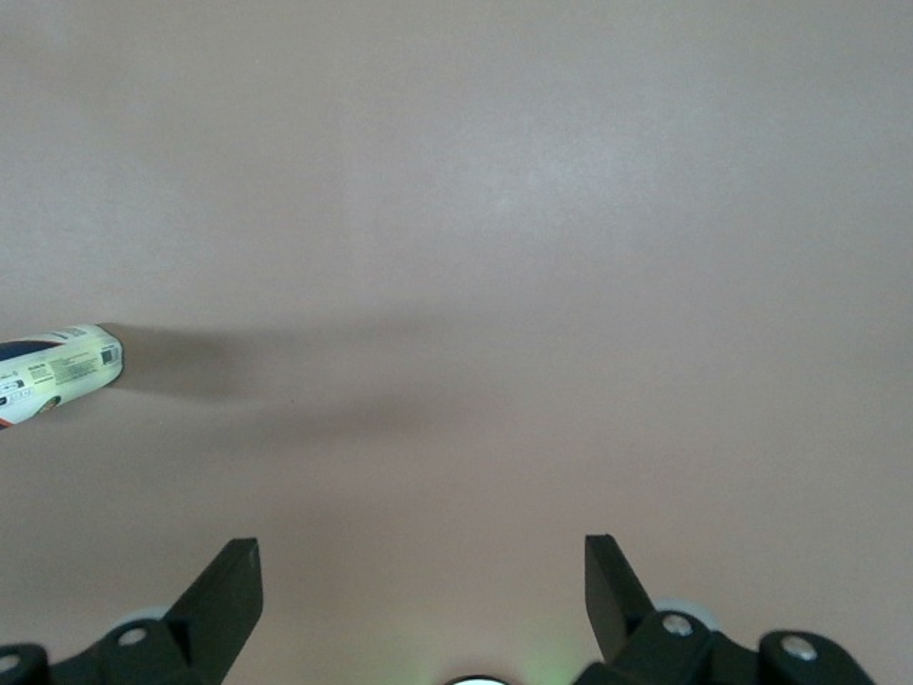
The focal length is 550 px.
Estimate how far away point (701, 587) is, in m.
0.69
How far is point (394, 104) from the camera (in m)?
0.57
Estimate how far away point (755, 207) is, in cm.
59.2
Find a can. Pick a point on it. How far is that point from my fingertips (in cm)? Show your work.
Where the fingertips would meet: at (423, 545), depth ≈ 16.4 cm
Can: at (54, 367), depth ≈ 53.1 cm
Forward = object depth - fingertip depth = 53.1 - 16.4 = 36.7 cm
Right of the fingertips ≈ -38.3 cm
Down from the fingertips ≈ -3.8 cm
Straight-line distance = √(forward² + right² + down²) = √(36.7² + (-38.3)² + (-3.8)²) = 53.2 cm
